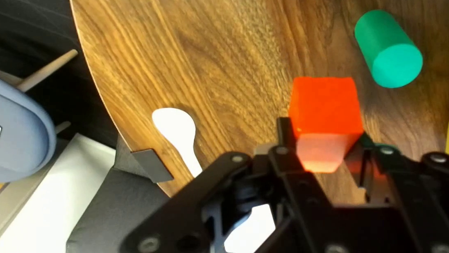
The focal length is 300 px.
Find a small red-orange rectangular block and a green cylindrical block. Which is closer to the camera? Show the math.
Small red-orange rectangular block: pixel (323, 108), depth: about 13.8 cm
Green cylindrical block: pixel (391, 53), depth: about 17.1 cm
Comparison: 13.8 < 17.1
Closer: small red-orange rectangular block
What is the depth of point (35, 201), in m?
1.538
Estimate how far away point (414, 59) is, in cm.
17.3
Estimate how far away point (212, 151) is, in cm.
31.8
